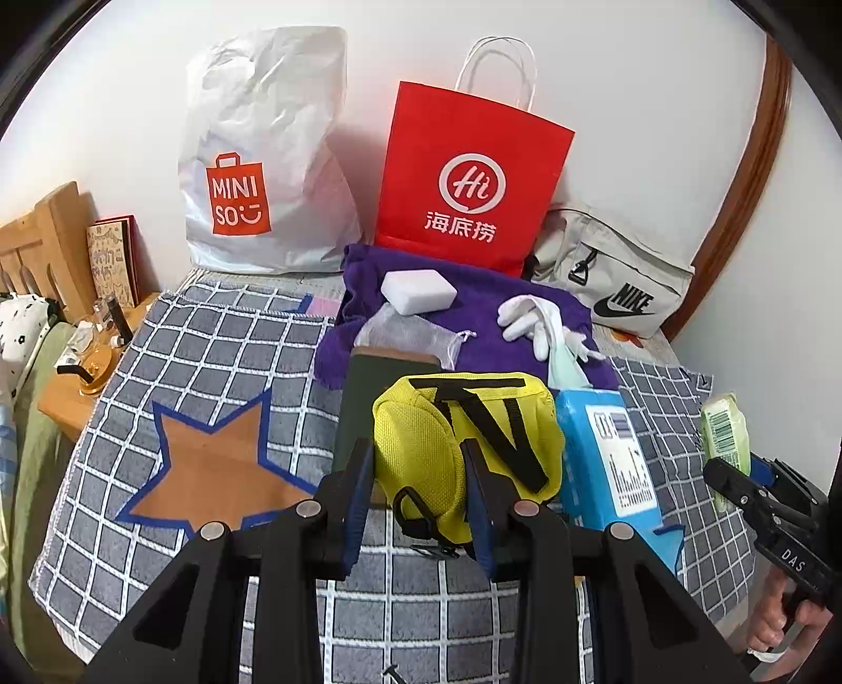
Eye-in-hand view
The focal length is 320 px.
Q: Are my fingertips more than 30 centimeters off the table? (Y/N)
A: N
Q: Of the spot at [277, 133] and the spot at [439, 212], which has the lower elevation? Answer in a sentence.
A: The spot at [439, 212] is lower.
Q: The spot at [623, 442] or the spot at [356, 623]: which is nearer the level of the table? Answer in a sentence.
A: The spot at [356, 623] is lower.
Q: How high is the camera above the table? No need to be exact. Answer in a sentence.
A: The camera is at 26 centimeters.
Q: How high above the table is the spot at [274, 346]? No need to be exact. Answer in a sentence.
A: It's 0 centimeters up.
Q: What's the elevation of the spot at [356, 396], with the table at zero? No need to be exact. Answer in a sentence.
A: Its height is 6 centimeters.
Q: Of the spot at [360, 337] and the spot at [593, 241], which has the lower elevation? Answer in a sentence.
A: The spot at [360, 337] is lower.
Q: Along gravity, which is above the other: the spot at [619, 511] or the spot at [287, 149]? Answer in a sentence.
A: The spot at [287, 149] is higher.
